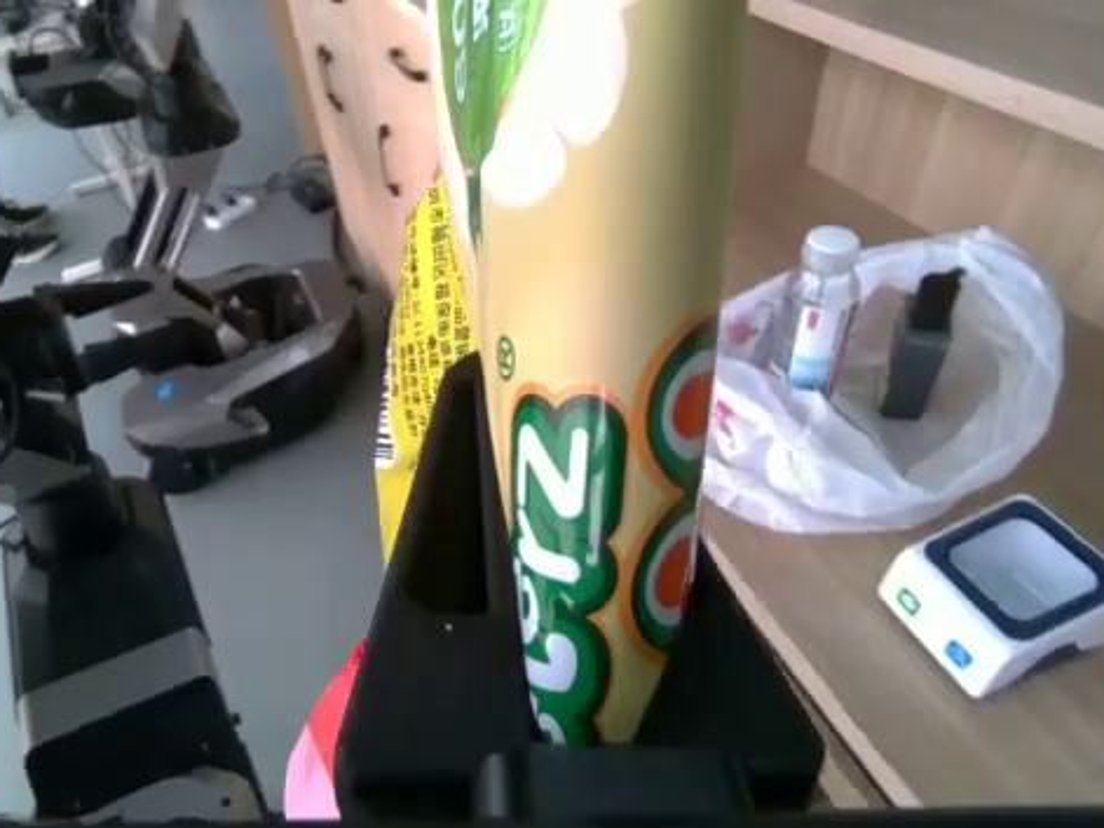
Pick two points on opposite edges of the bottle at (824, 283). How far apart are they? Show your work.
True size ~ 12.7 cm
Endpoints: (794, 385), (841, 227)
Apparent size = sqrt((841 - 794)**2 + (385 - 227)**2) = 165 px
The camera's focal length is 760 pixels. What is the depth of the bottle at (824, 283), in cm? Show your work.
Distance from the camera = focal length * true size / apparent size = 760 * 12.7 / 165 = 58.5 cm
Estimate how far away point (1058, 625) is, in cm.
45.3
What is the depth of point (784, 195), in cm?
99.0
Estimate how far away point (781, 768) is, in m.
0.065
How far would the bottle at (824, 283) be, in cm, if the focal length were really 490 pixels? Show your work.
Distance from the camera = focal length * true size / apparent size = 490 * 12.7 / 165 = 37.7 cm
